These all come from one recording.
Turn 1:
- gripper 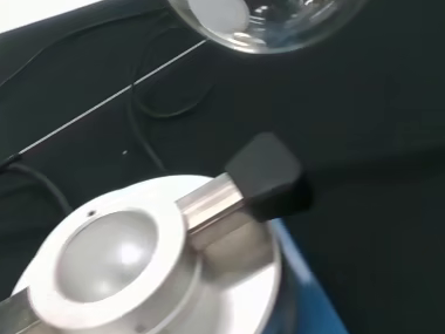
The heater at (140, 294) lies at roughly 11.5 inches from the camera.
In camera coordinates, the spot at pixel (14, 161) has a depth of 24.0 inches.
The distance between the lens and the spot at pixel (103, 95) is 25.2 inches.
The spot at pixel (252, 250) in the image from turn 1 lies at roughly 12.7 inches from the camera.
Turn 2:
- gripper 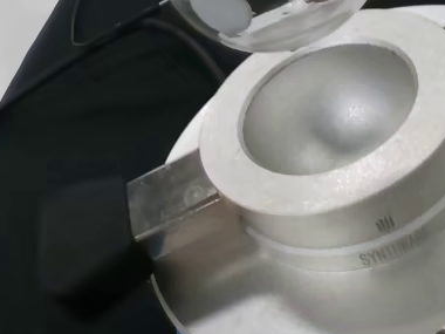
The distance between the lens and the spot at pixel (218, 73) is 16.7 inches.
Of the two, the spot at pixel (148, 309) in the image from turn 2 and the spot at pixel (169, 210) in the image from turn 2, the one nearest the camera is the spot at pixel (169, 210) in the image from turn 2.
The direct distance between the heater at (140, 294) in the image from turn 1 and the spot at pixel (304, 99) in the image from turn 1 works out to 10.8 inches.
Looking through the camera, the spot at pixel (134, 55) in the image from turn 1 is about 26.4 inches away.
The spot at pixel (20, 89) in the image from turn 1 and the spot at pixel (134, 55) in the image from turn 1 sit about 5.0 inches from each other.
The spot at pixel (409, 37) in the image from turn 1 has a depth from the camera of 21.1 inches.
